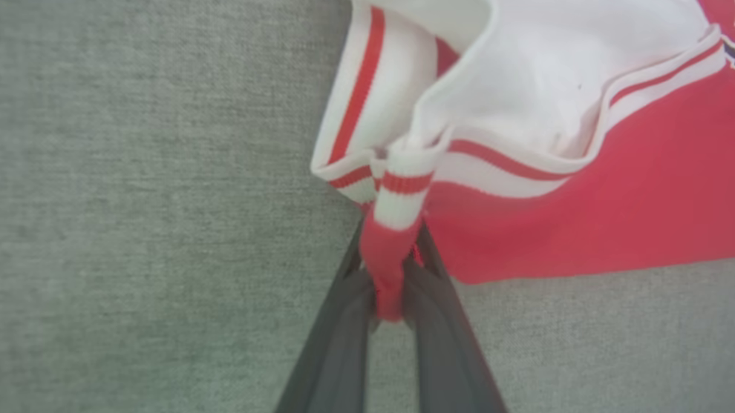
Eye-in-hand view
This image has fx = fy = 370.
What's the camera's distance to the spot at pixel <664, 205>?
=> 5.6 inches
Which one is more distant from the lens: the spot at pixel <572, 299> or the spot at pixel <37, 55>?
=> The spot at pixel <572, 299>
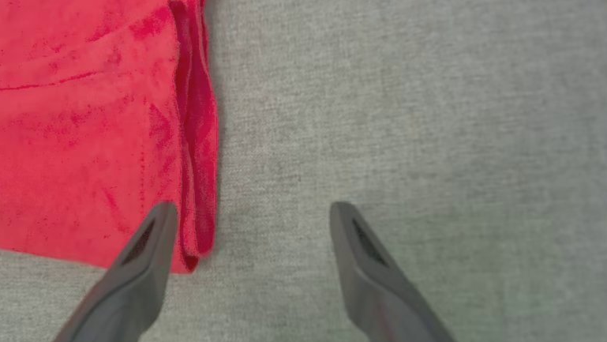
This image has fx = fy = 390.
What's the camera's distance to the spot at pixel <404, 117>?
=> 5.3 inches
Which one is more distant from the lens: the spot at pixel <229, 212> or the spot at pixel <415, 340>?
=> The spot at pixel <229, 212>
